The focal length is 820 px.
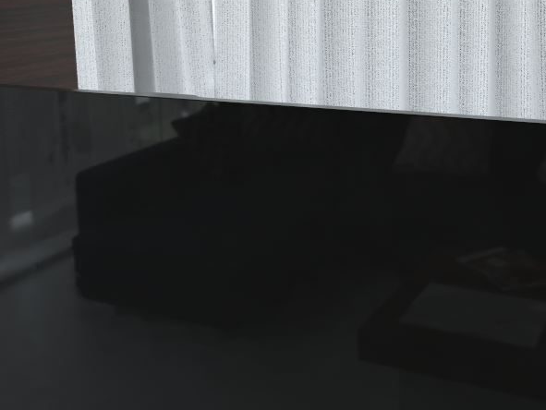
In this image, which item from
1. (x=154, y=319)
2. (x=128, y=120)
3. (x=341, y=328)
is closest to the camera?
(x=341, y=328)

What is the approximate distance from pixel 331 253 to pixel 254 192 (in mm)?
116

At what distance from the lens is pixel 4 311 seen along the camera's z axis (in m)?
1.25

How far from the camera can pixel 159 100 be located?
1.00 meters

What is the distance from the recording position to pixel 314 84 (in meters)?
2.45

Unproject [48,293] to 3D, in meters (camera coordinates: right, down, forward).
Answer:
(-0.32, 0.12, 1.19)

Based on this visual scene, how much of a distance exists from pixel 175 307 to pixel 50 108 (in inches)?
12.4

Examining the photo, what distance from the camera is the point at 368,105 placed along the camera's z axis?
2324 millimetres

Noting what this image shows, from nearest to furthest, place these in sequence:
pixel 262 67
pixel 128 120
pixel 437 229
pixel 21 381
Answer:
pixel 437 229 → pixel 128 120 → pixel 21 381 → pixel 262 67

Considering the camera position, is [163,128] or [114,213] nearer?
[163,128]

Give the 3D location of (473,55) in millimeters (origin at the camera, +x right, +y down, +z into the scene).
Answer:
(539, -400, 2158)

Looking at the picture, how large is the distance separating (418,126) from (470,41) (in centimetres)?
139

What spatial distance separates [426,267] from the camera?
892 mm

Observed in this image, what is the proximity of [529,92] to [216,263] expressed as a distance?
1.39 meters

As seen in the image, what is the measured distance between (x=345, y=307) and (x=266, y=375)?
0.15 metres

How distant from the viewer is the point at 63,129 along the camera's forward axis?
1093mm

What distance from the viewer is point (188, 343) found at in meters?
1.09

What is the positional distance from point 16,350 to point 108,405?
0.58 feet

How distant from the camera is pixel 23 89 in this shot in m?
1.11

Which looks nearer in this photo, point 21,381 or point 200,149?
point 200,149

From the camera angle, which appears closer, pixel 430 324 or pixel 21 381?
pixel 430 324

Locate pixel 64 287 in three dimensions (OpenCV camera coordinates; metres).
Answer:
(-0.29, 0.11, 1.17)

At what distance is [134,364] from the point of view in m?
1.14
